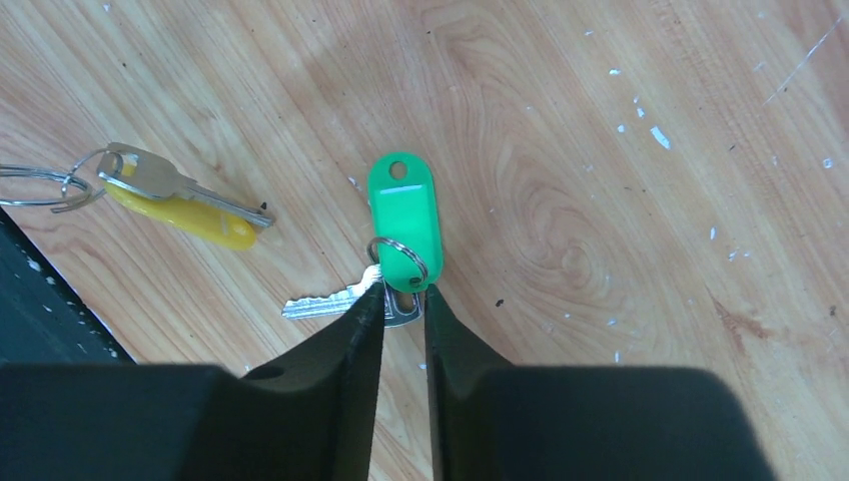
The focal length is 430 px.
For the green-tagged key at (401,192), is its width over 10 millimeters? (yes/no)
Yes.
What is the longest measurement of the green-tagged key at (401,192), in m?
0.048 meters.
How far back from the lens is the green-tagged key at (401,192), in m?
0.144 meters.
